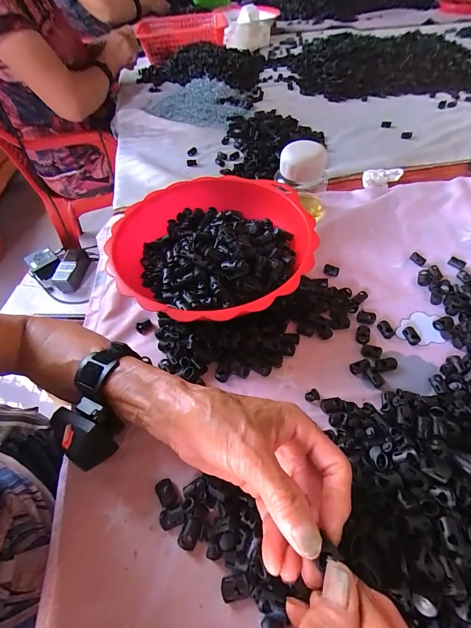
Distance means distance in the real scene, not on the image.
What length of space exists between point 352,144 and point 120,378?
653 millimetres

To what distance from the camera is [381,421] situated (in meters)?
0.270

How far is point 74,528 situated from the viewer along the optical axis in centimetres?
24.1

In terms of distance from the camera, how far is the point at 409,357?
317mm

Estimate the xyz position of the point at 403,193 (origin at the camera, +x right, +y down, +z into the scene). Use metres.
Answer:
(0.268, -0.192, 0.467)

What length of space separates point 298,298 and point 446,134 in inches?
22.96

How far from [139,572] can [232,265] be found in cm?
27.4

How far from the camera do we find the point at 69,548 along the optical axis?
23.3cm

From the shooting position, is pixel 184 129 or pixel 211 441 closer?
pixel 211 441

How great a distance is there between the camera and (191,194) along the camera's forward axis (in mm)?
409

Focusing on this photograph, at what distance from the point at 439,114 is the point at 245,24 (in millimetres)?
659

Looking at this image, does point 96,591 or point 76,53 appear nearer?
point 96,591

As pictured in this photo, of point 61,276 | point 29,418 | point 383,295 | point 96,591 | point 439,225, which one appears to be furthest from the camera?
point 61,276

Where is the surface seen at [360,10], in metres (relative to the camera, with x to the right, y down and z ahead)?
(0.502, -1.220, 1.177)

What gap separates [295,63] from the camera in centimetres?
87.5

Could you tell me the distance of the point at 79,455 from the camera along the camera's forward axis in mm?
234

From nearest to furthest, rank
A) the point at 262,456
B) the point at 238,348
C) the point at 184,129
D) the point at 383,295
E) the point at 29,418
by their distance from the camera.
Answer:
the point at 262,456, the point at 238,348, the point at 383,295, the point at 29,418, the point at 184,129

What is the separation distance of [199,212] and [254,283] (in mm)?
160

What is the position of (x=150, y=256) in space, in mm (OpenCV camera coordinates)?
(-108, -74, 376)

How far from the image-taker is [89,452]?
0.236 metres

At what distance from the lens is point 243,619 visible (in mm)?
204

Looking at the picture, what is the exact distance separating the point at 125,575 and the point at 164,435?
117 mm

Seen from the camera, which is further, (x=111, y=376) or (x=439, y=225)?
(x=439, y=225)
